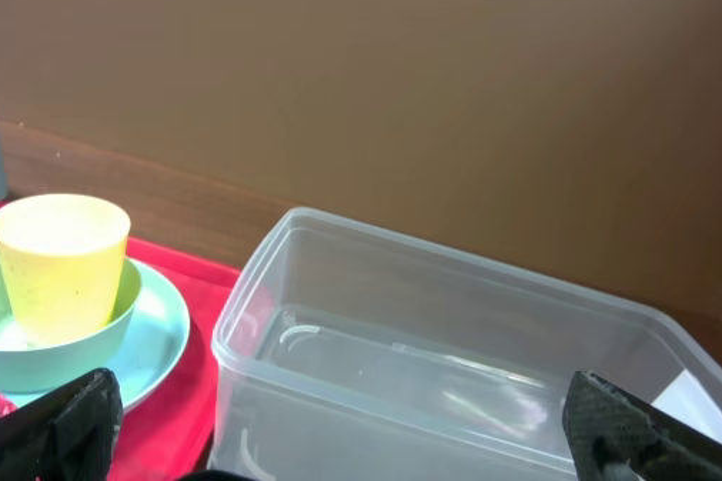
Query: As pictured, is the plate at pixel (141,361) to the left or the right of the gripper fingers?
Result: Left
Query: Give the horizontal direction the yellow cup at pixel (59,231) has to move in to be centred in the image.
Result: Right
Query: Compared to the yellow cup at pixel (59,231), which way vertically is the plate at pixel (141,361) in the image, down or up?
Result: Down
